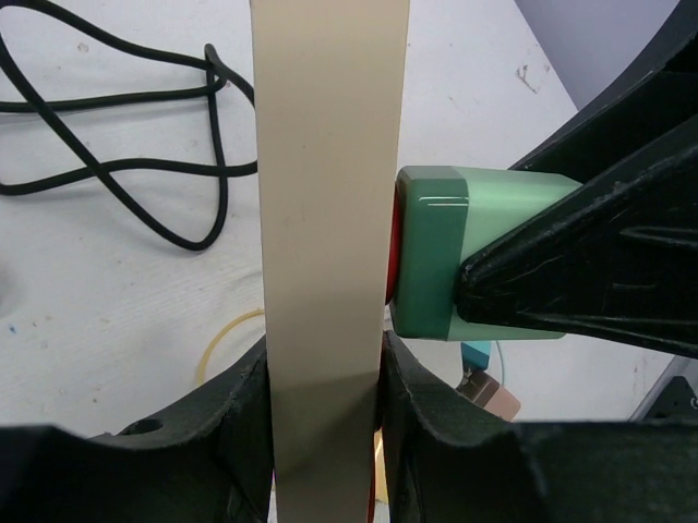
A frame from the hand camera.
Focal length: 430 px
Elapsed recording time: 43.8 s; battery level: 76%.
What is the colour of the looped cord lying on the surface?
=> Black
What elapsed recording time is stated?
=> The stated elapsed recording time is 43.8 s.
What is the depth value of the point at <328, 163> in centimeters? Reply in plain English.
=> Roughly 8.5 centimeters.
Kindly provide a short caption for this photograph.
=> Grippers at work above a white table
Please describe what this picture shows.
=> A robot's or hand-held gripper's black jaws are positioned around a long, pale, upright object above a white surface, with a green block held by another black gripper at the right and a looped cord at the upper left.
